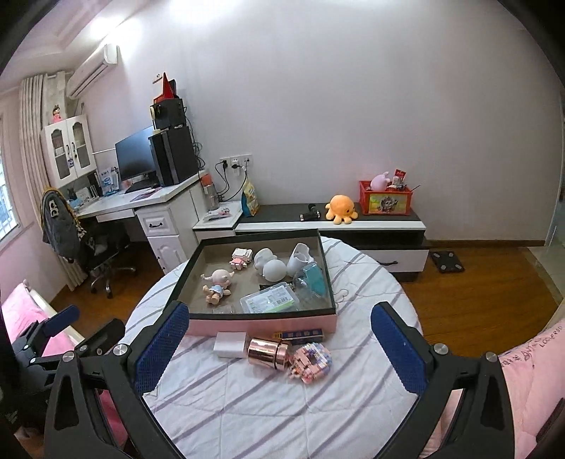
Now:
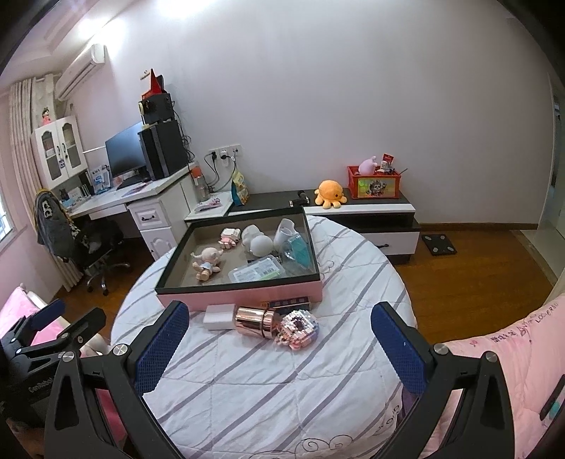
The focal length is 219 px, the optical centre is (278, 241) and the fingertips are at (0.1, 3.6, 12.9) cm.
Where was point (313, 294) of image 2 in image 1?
[327, 326]
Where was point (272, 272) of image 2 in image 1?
[286, 301]
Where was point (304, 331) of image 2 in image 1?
[317, 366]
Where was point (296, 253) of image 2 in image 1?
[310, 281]
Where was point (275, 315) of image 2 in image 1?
[288, 347]
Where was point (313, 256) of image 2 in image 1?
[328, 286]
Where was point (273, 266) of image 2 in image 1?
[286, 295]
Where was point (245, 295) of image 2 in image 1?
[258, 326]
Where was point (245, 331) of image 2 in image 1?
[257, 362]
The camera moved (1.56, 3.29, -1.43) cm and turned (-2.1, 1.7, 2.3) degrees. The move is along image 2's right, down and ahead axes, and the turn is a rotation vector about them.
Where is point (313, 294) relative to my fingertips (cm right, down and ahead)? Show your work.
Same point in image 1: (327, 326)
Lens distortion: too large to triangulate
Depth ≈ 32.5 cm
Right of the camera ≈ 5.4 cm
Down from the camera ≈ 8.0 cm
Offset = (right, down, depth) - fingertips = (5.4, 8.0, 32.5) - (0.1, 3.6, 12.9) = (5.3, 4.4, 19.6) cm
Would closing now pinch that exact spot? no
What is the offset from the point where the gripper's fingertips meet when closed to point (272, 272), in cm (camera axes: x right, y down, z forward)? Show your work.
Same point in image 1: (286, 301)
Lens distortion: too large to triangulate
Depth ≈ 35.9 cm
Right of the camera = (x - centre x) × depth / focal length = (272 - 278) × 35.9 / 219 = -1.0 cm
Down from the camera = (y - centre y) × depth / focal length = (272 - 241) × 35.9 / 219 = 5.1 cm
Offset = (right, down, depth) - fingertips = (-1.0, 5.1, 35.9) - (0.1, 3.6, 12.9) = (-1.1, 1.5, 23.0) cm
Would closing now pinch that exact spot? no
